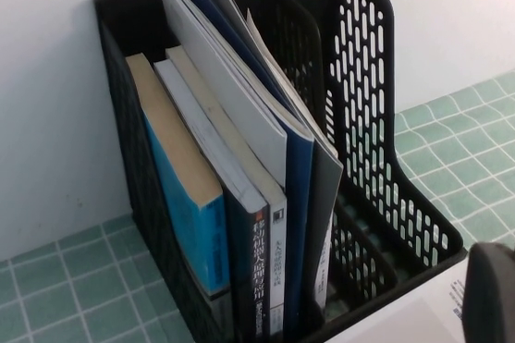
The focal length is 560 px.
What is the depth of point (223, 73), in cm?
38.6
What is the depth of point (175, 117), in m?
0.412
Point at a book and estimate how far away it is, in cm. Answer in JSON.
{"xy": [191, 189], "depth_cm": 36.6}
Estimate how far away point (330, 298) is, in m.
0.589
